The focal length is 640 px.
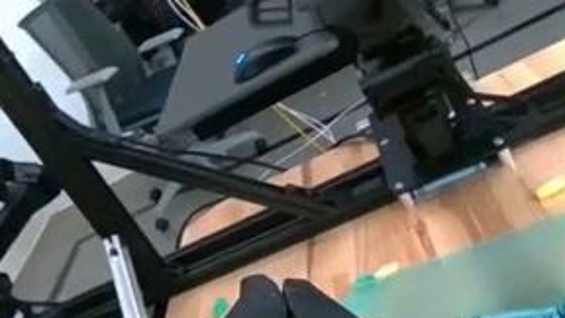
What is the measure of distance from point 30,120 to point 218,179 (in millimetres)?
210

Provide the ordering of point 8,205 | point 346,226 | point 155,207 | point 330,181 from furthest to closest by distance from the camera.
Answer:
point 155,207, point 8,205, point 330,181, point 346,226

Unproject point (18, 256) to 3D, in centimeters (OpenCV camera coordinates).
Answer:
(-149.3, 54.8, 345.5)

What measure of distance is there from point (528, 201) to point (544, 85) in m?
0.178

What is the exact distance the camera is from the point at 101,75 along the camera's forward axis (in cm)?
271.9

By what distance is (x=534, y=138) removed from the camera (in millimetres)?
673

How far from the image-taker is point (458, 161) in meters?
0.668

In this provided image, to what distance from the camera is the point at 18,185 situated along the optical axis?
37.00 inches

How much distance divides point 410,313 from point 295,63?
63.0 centimetres

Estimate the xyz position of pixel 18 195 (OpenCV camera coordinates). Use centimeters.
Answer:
(-39.9, 5.4, 92.9)

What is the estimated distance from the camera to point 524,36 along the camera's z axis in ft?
9.253

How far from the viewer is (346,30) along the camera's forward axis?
475 mm

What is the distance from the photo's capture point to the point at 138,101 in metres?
2.960

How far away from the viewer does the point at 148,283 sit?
748 millimetres

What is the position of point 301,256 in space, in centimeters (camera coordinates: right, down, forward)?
(1.9, 10.7, 69.8)

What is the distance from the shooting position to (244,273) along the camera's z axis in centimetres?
72.5

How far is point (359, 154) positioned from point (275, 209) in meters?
0.163

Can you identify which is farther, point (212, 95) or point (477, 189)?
point (212, 95)

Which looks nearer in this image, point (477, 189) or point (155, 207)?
point (477, 189)

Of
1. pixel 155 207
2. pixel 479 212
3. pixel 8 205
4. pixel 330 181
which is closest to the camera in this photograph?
pixel 479 212

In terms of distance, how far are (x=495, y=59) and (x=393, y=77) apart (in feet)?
7.598

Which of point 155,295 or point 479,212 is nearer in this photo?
point 479,212

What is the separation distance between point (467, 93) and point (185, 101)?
2.094ft
